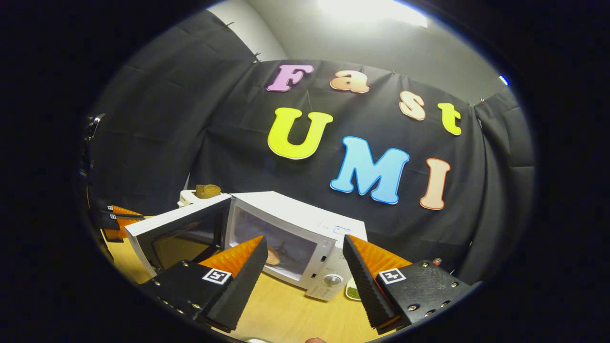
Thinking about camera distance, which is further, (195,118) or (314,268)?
(195,118)

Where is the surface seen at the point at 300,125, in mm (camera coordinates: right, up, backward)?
(-28, 307, -790)

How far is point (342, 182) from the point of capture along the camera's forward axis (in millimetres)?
697

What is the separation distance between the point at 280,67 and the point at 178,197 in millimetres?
1338

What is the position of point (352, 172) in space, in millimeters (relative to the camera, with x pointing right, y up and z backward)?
(220, 15, -690)

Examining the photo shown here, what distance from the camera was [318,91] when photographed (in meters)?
0.794

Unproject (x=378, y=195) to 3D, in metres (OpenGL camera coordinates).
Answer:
(0.336, -0.108, -0.645)

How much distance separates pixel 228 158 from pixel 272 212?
0.664m

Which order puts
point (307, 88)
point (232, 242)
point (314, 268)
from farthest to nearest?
1. point (307, 88)
2. point (232, 242)
3. point (314, 268)

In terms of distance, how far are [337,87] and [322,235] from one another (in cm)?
90.0

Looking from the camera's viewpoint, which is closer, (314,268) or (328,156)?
(314,268)

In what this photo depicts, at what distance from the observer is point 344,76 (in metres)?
0.773

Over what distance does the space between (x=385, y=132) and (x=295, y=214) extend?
0.629 m

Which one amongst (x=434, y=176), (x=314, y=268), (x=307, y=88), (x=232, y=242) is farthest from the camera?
(x=307, y=88)

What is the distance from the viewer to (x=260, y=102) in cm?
86.5

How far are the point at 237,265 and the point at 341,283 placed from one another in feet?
0.939

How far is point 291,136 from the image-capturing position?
79.5cm

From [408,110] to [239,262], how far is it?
981 millimetres

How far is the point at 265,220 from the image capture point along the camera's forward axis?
1.170 ft

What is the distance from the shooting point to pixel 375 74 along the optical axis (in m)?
0.731

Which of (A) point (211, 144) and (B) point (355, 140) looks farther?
(A) point (211, 144)

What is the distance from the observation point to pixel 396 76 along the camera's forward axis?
0.692 meters

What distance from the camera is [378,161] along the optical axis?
665mm
